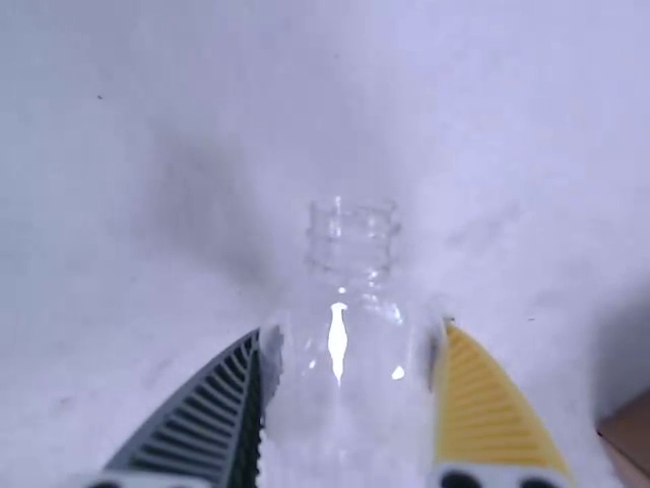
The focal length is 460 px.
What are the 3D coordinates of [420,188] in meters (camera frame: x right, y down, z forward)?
(0.030, -0.018, 0.145)

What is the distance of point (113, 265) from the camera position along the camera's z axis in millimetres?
133

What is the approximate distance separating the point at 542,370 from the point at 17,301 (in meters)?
0.17

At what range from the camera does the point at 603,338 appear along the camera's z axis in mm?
170

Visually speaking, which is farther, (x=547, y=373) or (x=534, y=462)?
(x=547, y=373)

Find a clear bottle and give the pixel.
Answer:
(345,341)

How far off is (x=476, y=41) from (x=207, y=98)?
8.2cm

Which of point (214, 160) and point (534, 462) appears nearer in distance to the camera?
point (534, 462)

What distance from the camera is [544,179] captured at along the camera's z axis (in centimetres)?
15.2

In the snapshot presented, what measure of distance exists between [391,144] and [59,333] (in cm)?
11.3

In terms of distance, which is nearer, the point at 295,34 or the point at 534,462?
the point at 534,462

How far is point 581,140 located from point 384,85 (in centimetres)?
7.0

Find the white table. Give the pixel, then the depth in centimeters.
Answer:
(142, 112), 12.6 centimeters

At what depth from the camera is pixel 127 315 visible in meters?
0.14

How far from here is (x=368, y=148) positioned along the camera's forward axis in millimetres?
139

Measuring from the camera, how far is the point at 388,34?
0.13 meters

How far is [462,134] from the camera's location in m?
0.14

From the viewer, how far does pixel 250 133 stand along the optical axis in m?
0.13

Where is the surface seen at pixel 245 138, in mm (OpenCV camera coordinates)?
(-23, -31, 132)
